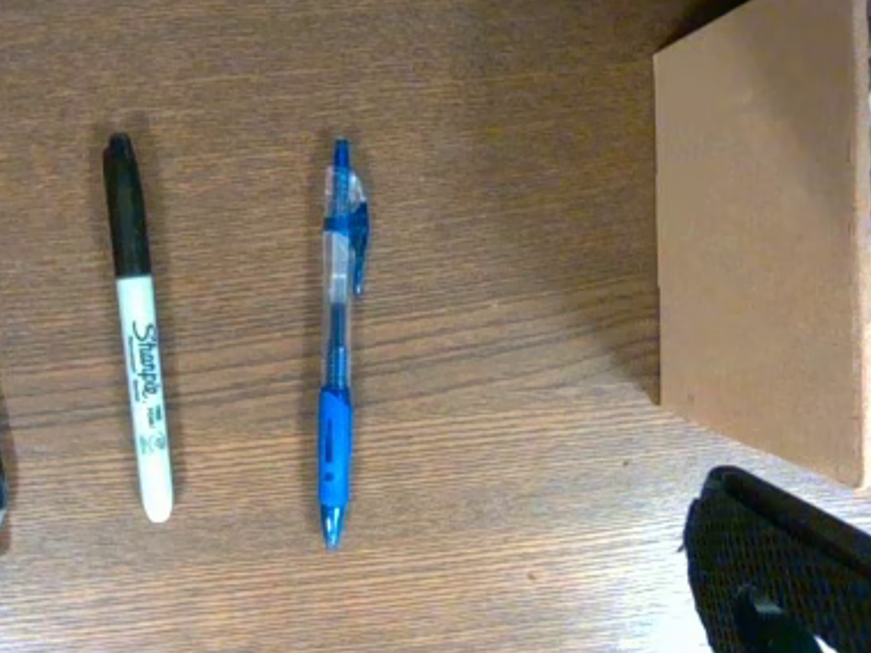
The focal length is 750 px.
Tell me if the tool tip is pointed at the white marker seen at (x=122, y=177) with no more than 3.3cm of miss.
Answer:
no
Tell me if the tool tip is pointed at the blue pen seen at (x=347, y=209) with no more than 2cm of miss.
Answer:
no
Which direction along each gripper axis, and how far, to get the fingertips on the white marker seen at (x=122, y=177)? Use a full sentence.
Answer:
In the end effector's own frame, reaching the white marker seen at (x=122, y=177) takes a move of 7.6cm left, 2.0cm down and 17.3cm forward.
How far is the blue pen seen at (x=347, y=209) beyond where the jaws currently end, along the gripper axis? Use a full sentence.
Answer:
The blue pen seen at (x=347, y=209) lies ahead of the gripper tips, along the gripper axis, by 17.3cm.
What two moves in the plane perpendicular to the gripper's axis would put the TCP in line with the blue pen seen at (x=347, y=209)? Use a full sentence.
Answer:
To center the blue pen seen at (x=347, y=209) on the tool axis, the gripper moves 0.3cm right and 3.2cm down.
